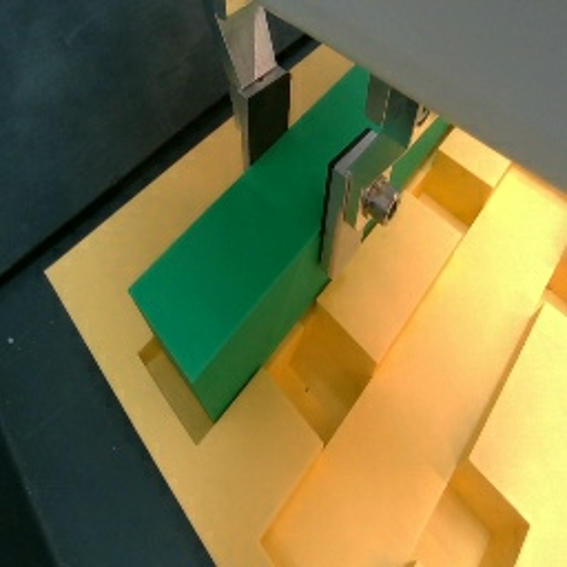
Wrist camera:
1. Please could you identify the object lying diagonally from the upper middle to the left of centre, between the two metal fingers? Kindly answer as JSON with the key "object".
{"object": "green rectangular block"}
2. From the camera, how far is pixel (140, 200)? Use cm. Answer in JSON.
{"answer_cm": 17.8}
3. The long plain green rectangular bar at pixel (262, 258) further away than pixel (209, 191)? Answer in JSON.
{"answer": false}
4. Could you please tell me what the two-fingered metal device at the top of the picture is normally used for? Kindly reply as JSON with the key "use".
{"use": "gripping and holding objects"}
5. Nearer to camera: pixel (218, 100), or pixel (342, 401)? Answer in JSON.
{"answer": "pixel (342, 401)"}
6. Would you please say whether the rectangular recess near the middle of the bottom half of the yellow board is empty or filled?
It is empty.
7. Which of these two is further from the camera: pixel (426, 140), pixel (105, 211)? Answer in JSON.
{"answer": "pixel (105, 211)"}
